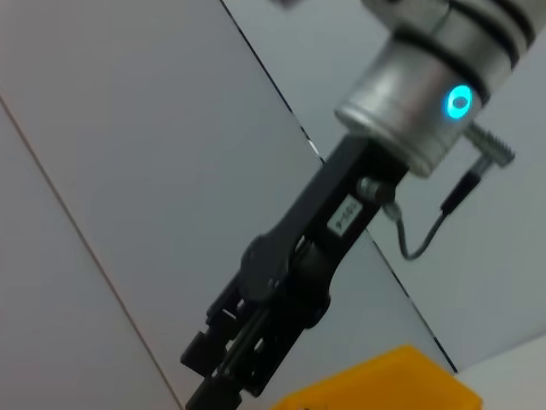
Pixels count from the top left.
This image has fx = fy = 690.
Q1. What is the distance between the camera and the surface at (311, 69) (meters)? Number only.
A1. 0.951

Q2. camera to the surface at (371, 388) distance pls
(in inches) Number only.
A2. 23.4

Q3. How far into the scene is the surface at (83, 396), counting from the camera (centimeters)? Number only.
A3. 58.3

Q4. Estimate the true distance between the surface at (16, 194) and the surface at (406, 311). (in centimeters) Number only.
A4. 52.9

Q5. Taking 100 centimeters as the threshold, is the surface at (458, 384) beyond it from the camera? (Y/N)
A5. N

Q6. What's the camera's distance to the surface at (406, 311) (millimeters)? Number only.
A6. 929

